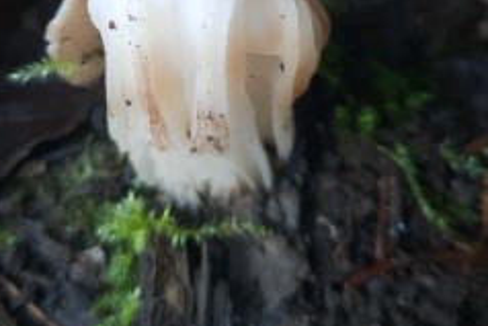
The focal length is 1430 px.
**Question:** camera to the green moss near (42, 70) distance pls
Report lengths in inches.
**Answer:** 8.7 inches

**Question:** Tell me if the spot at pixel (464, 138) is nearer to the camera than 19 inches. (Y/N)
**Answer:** Y

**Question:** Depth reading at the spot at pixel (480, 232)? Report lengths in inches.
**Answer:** 8.5 inches

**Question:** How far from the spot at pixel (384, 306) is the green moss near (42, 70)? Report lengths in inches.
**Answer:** 2.5 inches

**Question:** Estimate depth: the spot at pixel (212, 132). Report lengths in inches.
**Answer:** 8.0 inches

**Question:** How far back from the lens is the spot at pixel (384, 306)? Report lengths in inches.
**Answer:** 8.1 inches

